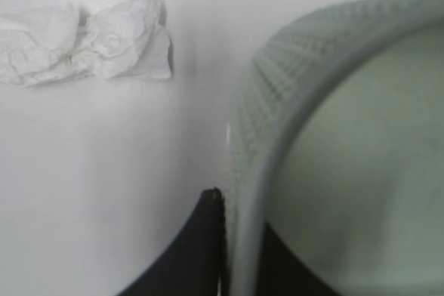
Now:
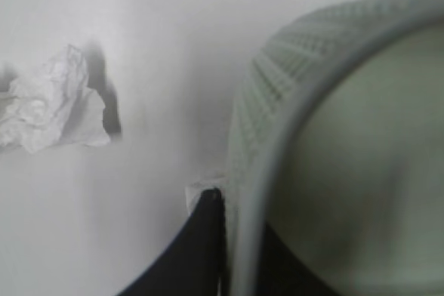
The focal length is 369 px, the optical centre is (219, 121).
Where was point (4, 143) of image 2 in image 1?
[78, 70]
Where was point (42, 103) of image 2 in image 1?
[116, 37]
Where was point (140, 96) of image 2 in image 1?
[194, 43]
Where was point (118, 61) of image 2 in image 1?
[178, 10]
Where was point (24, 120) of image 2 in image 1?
[97, 52]
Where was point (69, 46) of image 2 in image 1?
out of view
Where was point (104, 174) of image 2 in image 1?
[156, 110]
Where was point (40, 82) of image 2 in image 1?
[116, 18]
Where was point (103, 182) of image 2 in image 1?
[153, 117]
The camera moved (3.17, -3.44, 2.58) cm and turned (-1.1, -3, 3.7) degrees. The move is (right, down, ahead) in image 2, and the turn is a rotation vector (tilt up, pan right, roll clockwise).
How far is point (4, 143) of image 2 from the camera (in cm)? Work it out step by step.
Match in image 1: (78, 70)
Lens distortion: small
Without the rotation = (78, 70) rotated by (1.1, 3, -3.7) degrees = (96, 72)
Parallax in x = 96 - 4 = 92 px
Pixels from centre = 96 - 219 = -123 px
Depth = (focal length * move right - pixels from centre * move ahead) / parallax = (369 * 3.17 - (-123) * 2.58) / 92 = (1169.73 - (-317.34)) / 92 = 1487.07 / 92 = 16.2 cm
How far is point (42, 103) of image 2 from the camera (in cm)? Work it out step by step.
Match in image 1: (116, 37)
Lens distortion: small
Without the rotation = (116, 37) rotated by (1.1, 3, -3.7) degrees = (131, 37)
Parallax in x = 131 - 42 = 89 px
Pixels from centre = 131 - 219 = -88 px
Depth = (focal length * move right - pixels from centre * move ahead) / parallax = (369 * 3.17 - (-88) * 2.58) / 89 = (1169.73 - (-227.04)) / 89 = 1396.77 / 89 = 15.7 cm
